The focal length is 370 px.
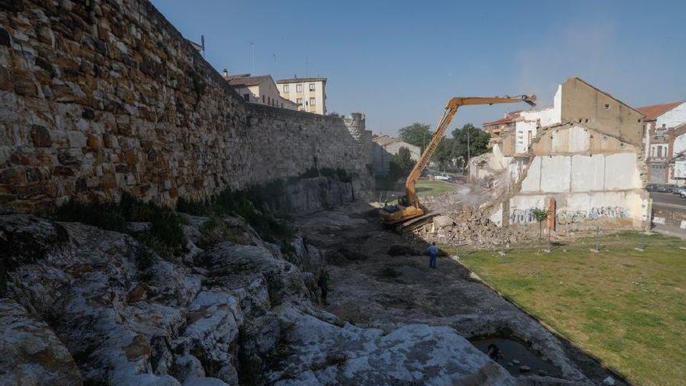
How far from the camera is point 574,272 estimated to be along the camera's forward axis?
13.7 metres

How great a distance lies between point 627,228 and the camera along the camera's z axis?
21.5 m

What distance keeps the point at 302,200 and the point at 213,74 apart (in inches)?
540

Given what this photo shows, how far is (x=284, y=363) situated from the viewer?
3.21 meters

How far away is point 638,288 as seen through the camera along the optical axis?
12031mm

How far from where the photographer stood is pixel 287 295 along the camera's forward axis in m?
4.50

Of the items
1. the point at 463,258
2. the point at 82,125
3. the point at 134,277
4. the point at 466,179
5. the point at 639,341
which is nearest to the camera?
the point at 134,277

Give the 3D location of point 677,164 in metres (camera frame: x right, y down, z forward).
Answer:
(36.15, -3.04, 39.84)

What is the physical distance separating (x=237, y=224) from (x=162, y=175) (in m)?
1.63

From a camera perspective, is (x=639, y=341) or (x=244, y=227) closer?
(x=244, y=227)

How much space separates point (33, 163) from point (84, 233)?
2.71 ft

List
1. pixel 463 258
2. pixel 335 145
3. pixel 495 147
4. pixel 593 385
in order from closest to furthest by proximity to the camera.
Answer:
pixel 593 385, pixel 463 258, pixel 335 145, pixel 495 147

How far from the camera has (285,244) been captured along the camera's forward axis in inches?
344

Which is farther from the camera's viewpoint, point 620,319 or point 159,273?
point 620,319

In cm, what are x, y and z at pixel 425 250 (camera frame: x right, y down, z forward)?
(355, 249, 1588)

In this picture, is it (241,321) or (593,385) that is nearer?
(241,321)

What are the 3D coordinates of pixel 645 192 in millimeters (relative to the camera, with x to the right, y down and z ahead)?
(17325, -45, 21062)

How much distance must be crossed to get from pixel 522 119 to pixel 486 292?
21.7 m

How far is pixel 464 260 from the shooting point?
1511cm

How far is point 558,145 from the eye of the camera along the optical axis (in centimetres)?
2112

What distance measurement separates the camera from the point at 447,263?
14430 mm

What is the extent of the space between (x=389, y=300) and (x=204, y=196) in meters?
5.06

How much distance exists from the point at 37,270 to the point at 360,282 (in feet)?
29.6
